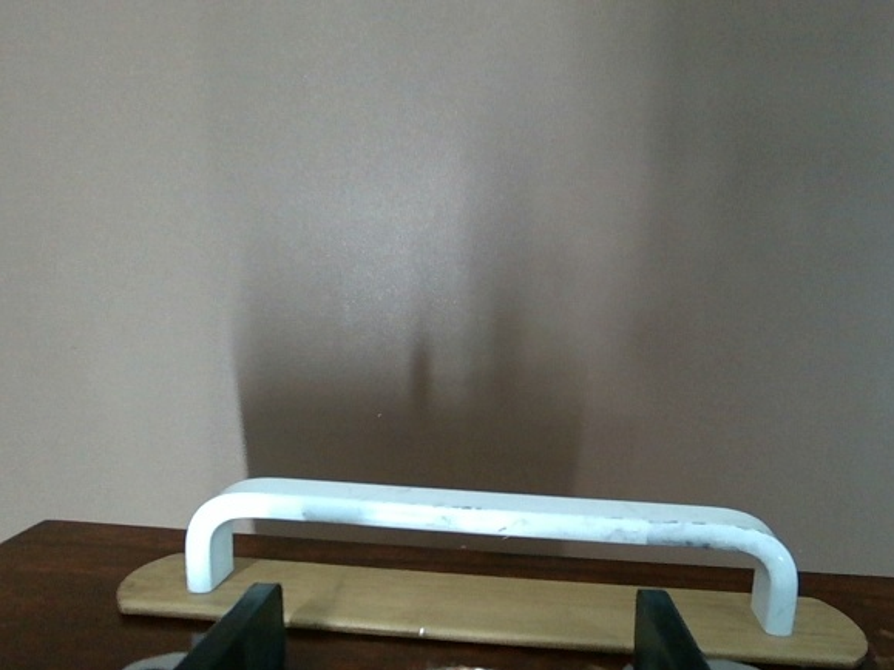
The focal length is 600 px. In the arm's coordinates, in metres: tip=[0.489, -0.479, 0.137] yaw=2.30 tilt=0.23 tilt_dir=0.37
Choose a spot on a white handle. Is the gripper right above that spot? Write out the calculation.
White handle: pixel (372, 505)
Going straight down, the gripper lands at: (501, 415)
Offset right in the picture: about -0.024 m
Offset up in the picture: about 0.028 m (measured parallel to the ground, though from here the point appears below the landing spot)
Picture right, in the arm's axes = (cos(yaw), sin(yaw)) = (cos(2.30), sin(2.30)) = (-0.666, 0.746)
Picture up, in the arm's axes = (-sin(yaw), cos(yaw)) = (-0.746, -0.666)
Move = offset right * picture right + offset up * picture up = -0.024 * (-0.666, 0.746) + 0.028 * (-0.746, -0.666) = (-0.005, -0.037) m
Goal = tip + move = (0.489, -0.479) + (-0.005, -0.037) = (0.484, -0.516) m
Distance to move = sqrt((-0.005)^2 + (-0.037)^2) = 0.037 m
Lined up (within 0.02 m)? 0.037 >= 0.02, so no
